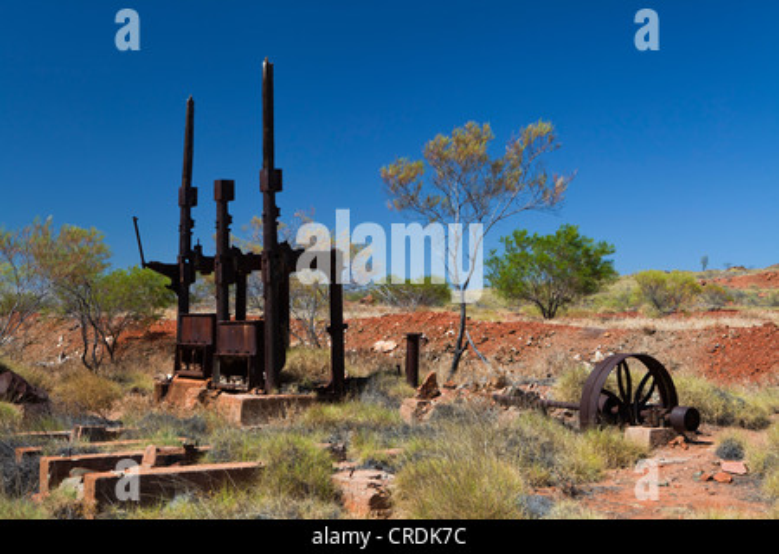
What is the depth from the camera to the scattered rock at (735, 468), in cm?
803.1
